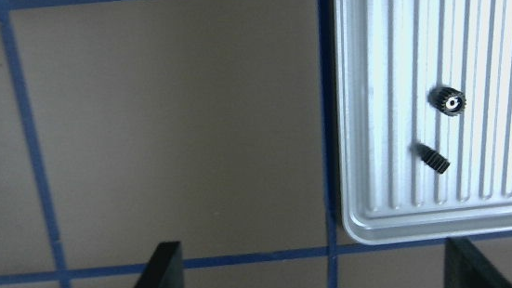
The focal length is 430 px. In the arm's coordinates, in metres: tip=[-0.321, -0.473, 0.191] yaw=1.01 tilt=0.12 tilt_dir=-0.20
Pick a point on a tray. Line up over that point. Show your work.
Tray: at (459, 6)
Spot straight below the gripper: (283, 111)
Gap right in the picture ≈ 0.136 m
Gap up in the picture ≈ 0.082 m
Picture right, in the arm's axes = (cos(yaw), sin(yaw)) = (cos(1.01), sin(1.01)) = (0.532, 0.847)
Picture up, in the arm's axes = (-sin(yaw), cos(yaw)) = (-0.847, 0.532)
Move = gap right × picture right + gap up × picture up = 0.136 × (0.532, 0.847) + 0.082 × (-0.847, 0.532) = (0.003, 0.159) m
Goal = tip + move = (-0.321, -0.473) + (0.003, 0.159) = (-0.318, -0.314) m
Length of the move = √(0.003² + 0.159²) = 0.159 m
Lined up before the move (within 0.02 m)? 0.159 ≥ 0.02, so no
